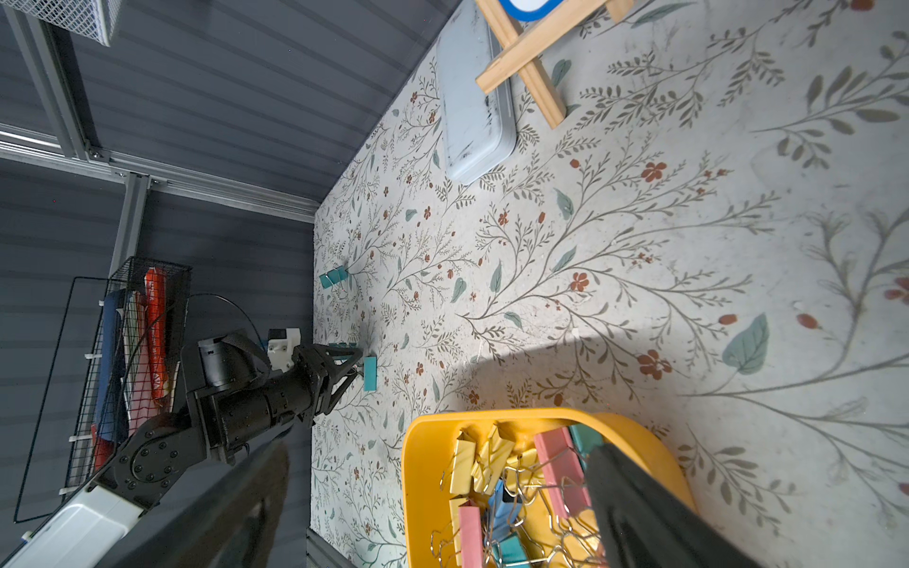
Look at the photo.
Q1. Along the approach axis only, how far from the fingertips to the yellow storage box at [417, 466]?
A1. Around 5.9 in.

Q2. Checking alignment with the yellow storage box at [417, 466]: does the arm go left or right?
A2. Left.

